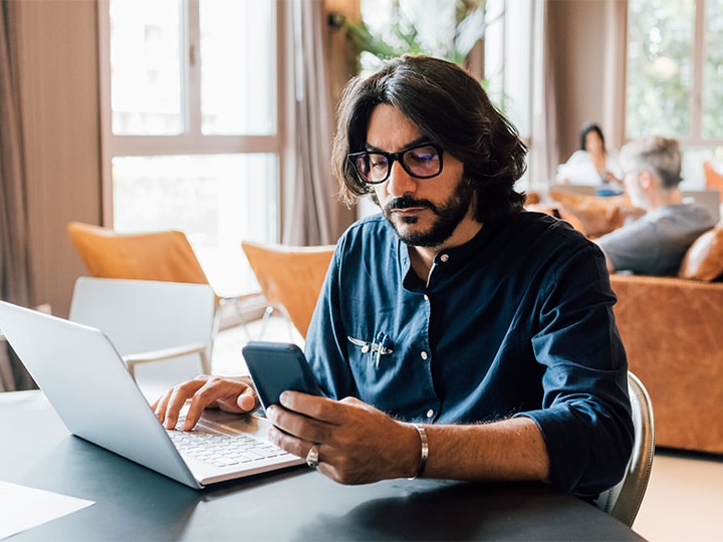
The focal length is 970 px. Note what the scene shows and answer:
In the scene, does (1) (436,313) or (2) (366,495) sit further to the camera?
(1) (436,313)

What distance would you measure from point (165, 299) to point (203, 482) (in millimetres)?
1772

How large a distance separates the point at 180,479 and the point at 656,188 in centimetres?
331

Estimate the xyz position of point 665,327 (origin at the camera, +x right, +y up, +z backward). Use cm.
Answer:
(113, -21, -361)

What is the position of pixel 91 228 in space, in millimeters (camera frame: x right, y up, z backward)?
(-1020, 162, -3650)

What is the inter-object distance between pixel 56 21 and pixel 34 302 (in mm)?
1208

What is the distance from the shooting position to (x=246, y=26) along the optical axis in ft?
19.9

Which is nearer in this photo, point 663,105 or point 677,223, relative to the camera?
point 677,223

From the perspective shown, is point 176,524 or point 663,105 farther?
point 663,105

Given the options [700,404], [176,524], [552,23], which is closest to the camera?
[176,524]

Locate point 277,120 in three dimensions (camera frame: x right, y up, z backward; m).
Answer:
(-0.54, 0.96, -6.18)

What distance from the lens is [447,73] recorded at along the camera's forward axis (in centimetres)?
158

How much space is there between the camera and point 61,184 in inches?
166

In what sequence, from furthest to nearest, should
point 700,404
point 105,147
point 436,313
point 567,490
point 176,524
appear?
1. point 105,147
2. point 700,404
3. point 436,313
4. point 567,490
5. point 176,524

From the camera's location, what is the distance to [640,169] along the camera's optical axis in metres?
4.12

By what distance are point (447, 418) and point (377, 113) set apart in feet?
1.65

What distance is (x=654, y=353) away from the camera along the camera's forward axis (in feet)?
12.0

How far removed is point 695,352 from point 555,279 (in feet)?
7.80

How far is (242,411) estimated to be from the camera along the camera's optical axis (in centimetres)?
146

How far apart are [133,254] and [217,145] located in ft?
7.66

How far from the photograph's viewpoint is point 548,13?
427 inches

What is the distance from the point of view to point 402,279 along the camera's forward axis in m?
1.61

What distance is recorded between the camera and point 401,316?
160 centimetres
